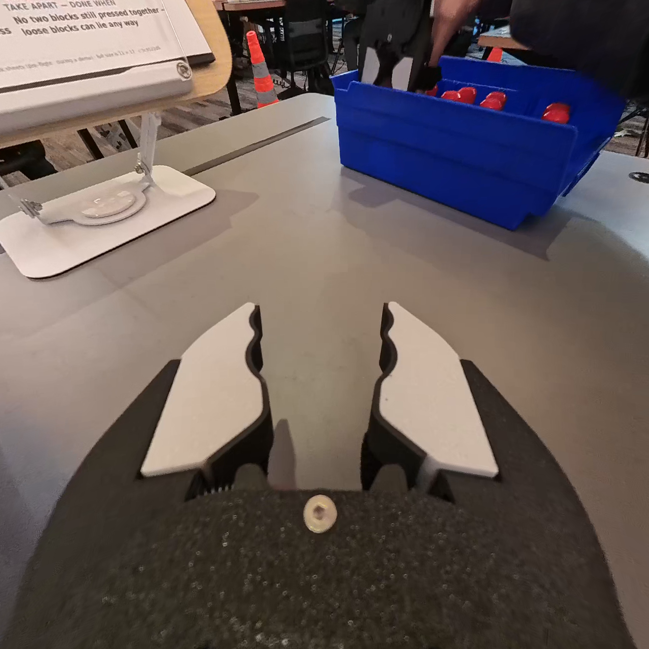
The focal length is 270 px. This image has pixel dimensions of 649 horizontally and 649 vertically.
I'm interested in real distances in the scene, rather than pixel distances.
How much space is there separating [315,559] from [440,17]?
481 mm

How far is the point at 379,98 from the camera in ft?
1.028

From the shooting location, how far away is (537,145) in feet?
0.792

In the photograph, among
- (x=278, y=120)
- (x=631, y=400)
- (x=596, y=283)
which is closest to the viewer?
(x=631, y=400)

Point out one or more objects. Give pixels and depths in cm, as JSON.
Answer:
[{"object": "table", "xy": [316, 245], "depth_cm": 29.8}]

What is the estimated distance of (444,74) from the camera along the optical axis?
419mm

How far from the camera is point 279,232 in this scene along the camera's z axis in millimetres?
316

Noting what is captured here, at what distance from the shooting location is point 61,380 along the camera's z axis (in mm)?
203

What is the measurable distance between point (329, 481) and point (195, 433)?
4.65 inches

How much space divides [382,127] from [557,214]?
0.236 m

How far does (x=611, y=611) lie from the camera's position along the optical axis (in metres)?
0.042

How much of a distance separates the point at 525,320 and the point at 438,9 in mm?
357

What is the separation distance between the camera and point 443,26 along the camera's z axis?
308 mm

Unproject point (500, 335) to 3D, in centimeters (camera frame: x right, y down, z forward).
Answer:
(14.2, 0.9, 22.0)

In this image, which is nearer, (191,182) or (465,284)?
(465,284)

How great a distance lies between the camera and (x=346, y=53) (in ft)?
9.635

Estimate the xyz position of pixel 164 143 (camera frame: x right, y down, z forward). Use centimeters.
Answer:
(-29.1, -32.9, 49.5)

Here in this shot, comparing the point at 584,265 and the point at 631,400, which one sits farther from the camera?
the point at 584,265
